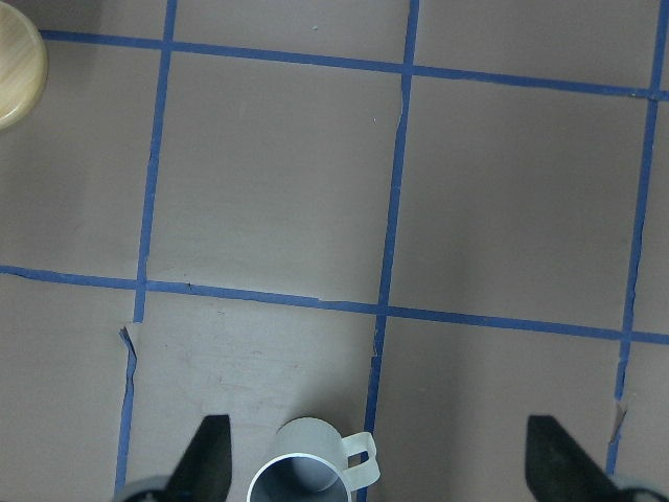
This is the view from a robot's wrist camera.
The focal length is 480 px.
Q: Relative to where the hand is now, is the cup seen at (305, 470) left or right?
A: left
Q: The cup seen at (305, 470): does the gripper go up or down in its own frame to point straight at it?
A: down
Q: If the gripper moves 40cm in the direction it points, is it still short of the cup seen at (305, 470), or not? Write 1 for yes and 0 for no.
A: 0
